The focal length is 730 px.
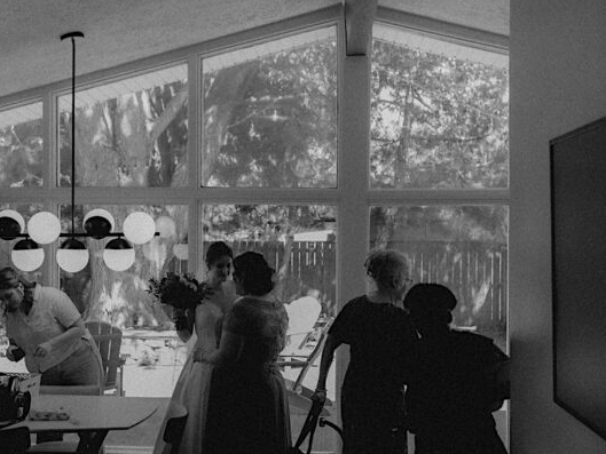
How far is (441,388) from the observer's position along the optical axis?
3142mm

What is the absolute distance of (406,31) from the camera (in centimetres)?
606

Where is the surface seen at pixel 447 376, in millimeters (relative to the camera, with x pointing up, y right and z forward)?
(-632, 603, 3132)

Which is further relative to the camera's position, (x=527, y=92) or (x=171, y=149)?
(x=171, y=149)

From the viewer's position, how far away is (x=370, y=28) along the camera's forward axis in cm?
526

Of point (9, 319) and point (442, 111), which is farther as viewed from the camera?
point (442, 111)

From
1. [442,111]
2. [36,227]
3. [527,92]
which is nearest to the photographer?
[527,92]

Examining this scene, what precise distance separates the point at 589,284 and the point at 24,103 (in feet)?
16.8

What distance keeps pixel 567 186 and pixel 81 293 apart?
4453mm

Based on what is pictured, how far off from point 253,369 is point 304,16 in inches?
129

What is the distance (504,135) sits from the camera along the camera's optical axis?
19.5 feet

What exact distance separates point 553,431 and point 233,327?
5.76 feet

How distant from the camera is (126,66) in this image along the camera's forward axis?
6078mm

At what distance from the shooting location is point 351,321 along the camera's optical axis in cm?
393

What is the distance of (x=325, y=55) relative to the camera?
611 cm

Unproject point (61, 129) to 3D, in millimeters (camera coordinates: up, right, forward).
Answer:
(829, -2059, 6119)

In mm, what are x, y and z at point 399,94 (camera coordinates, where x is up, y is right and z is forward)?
(1080, 773, 6030)

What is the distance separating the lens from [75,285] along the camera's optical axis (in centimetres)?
600

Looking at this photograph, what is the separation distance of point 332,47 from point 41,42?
2399mm

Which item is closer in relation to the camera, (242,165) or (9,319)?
(9,319)

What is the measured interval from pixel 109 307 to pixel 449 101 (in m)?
3.24

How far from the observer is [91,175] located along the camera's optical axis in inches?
239

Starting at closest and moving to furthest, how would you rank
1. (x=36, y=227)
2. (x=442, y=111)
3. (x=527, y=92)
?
(x=527, y=92), (x=36, y=227), (x=442, y=111)
